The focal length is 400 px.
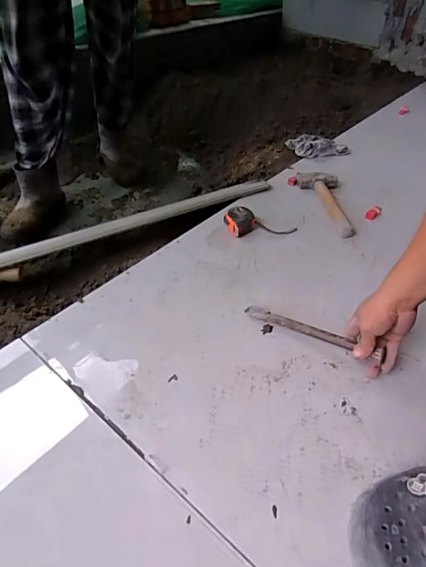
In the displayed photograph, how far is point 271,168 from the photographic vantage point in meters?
1.120

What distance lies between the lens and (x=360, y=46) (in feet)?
6.347

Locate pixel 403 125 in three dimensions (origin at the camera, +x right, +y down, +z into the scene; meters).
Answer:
(0.721, -0.599, 1.389)

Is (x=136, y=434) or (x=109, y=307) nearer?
(x=136, y=434)

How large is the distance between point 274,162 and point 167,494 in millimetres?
903

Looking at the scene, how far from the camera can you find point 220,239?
0.874 m

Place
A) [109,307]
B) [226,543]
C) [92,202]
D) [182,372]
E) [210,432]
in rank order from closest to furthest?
[226,543], [210,432], [182,372], [109,307], [92,202]

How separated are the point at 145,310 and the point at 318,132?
0.912 metres

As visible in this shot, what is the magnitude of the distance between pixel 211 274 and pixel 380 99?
1.287 metres

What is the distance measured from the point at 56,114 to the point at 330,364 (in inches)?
35.07

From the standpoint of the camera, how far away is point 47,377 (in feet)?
2.120

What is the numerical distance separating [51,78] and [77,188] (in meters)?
0.326

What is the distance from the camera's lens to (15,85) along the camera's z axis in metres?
0.950

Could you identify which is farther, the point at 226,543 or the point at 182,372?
the point at 182,372

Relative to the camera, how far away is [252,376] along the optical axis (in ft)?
2.098

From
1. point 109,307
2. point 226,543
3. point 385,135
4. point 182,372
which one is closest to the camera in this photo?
point 226,543

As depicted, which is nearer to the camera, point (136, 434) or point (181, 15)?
point (136, 434)

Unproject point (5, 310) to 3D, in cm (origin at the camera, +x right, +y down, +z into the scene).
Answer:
(-39.4, 4.6, 81.7)

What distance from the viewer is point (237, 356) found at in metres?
0.668

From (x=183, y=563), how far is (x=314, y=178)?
0.854m

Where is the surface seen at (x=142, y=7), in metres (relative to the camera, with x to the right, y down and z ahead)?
(-0.280, -1.128, 1.560)

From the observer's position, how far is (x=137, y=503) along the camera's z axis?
516mm

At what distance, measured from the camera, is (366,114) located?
4.748 feet
